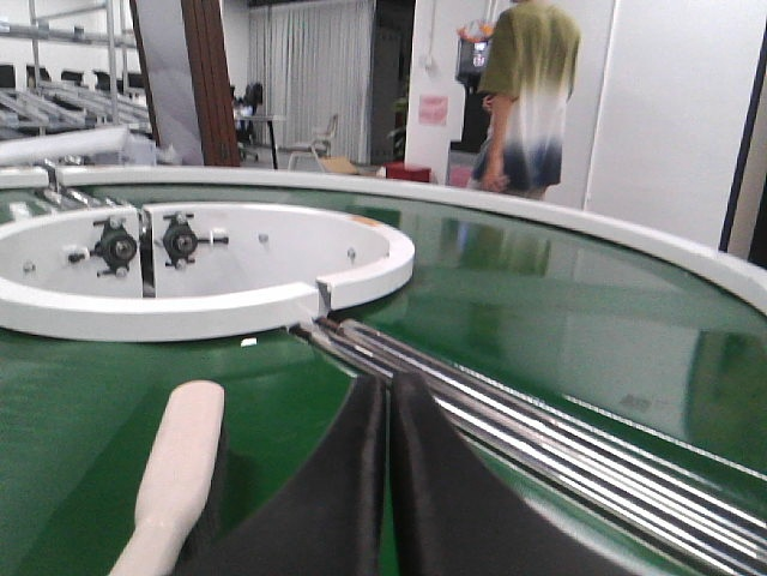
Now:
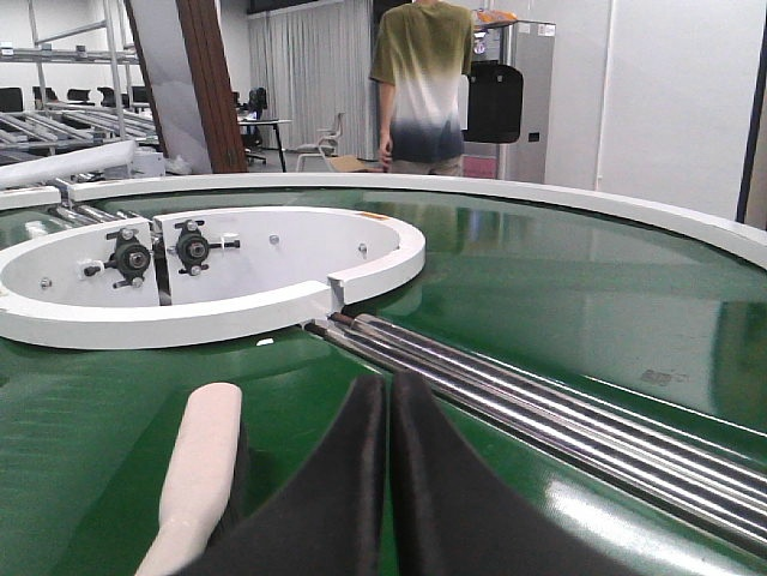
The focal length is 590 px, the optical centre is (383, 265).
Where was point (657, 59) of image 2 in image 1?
[652, 84]
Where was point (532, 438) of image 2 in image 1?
[511, 457]
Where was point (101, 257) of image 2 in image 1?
[86, 244]
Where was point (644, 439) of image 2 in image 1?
[621, 464]
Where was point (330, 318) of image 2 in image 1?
[315, 322]
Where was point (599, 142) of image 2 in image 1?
[590, 161]
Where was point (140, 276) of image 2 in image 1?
[125, 266]
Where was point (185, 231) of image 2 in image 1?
[174, 223]
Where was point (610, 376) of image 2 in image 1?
[591, 398]
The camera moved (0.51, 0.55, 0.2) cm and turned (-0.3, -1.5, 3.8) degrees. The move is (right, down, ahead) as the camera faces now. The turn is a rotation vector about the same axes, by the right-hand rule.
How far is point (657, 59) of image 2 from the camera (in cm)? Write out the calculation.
Same point in image 1: (652, 84)
Lens distortion: small
Without the rotation = (652, 84) rotated by (0.3, 1.5, -3.8) degrees = (658, 60)
Shift in x = 658 - 657 = 1 px, too small to triangulate
Depth by eye ≈ 328.1 cm
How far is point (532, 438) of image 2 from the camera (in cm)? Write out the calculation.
Same point in image 1: (511, 457)
Lens distortion: small
Without the rotation = (511, 457) rotated by (0.3, 1.5, -3.8) degrees = (539, 445)
Shift in x = 539 - 532 = 7 px, too small to triangulate
Depth by eye ≈ 46.3 cm
